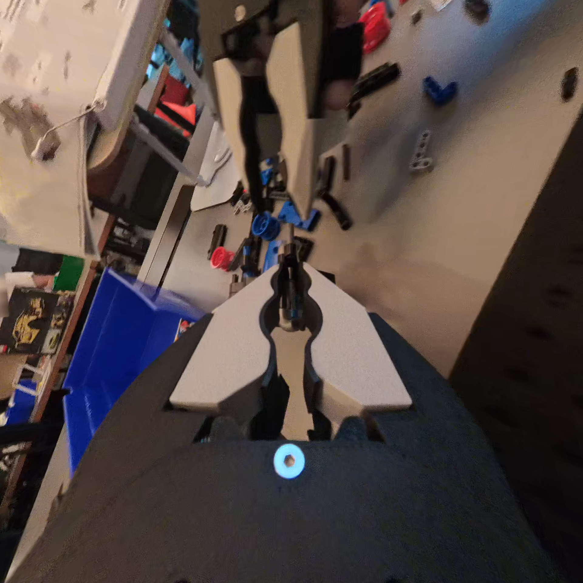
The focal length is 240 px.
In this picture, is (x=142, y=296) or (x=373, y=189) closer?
(x=373, y=189)

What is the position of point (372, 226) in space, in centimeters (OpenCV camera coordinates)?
(7.0, -5.7, 21.3)

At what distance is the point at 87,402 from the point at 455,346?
1.608 feet

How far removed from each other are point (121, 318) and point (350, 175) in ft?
1.450

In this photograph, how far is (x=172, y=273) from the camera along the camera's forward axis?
47.7cm

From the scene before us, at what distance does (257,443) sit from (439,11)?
1.176ft

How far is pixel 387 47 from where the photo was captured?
0.250 m

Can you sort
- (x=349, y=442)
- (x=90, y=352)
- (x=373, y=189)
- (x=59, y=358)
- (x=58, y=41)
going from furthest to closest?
(x=59, y=358) > (x=90, y=352) > (x=58, y=41) > (x=373, y=189) > (x=349, y=442)

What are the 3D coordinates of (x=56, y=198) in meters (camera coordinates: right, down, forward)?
(-0.280, -0.111, 0.292)

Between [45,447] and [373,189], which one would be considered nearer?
[373,189]

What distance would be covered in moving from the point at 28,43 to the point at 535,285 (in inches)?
21.49

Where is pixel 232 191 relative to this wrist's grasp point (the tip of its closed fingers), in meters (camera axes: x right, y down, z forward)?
(-0.094, -0.144, 0.238)

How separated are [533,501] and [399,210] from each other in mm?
184

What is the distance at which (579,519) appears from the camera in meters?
0.097

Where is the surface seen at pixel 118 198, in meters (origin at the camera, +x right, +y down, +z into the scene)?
(-0.869, -0.469, 1.229)

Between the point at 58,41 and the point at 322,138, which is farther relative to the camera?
the point at 58,41

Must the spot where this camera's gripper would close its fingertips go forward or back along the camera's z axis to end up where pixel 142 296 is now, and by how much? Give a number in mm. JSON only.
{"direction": "forward", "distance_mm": 104}

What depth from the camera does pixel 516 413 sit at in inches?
4.55

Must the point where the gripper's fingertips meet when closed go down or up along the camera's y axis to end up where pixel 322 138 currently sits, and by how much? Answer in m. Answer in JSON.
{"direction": "up", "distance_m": 0.080}

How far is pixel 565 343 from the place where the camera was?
11.0 centimetres

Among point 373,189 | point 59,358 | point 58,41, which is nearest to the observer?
point 373,189

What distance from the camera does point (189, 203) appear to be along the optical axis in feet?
1.677

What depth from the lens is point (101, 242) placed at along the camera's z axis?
1.430m

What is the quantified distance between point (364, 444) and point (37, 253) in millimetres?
3909

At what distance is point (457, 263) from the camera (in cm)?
16.3

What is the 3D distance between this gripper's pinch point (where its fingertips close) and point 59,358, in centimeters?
194.7

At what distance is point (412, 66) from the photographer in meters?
0.226
